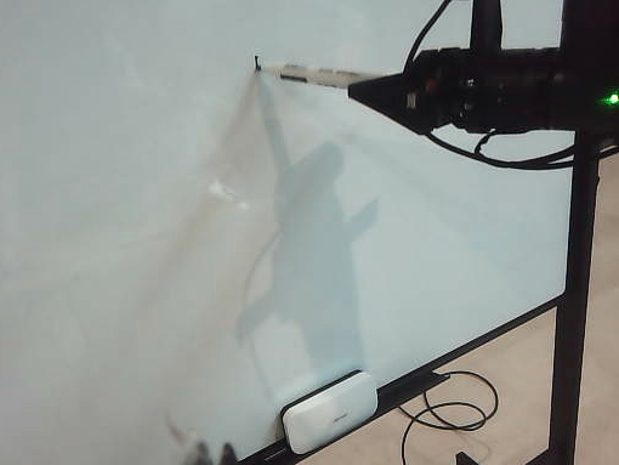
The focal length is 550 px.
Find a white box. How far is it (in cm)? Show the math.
Location: (328, 409)
Edge pixels: (284, 437), (375, 388)
Size in the image = √((375 − 284)² + (437 − 388)²) = 103 px
Physical size ≈ 13.2 cm
Distance = focal length × physical size / size in the image = 550 × 13.2 / 103 = 70.5 cm
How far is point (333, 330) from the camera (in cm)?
67.2
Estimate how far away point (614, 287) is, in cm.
203.7
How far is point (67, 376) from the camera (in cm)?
53.2
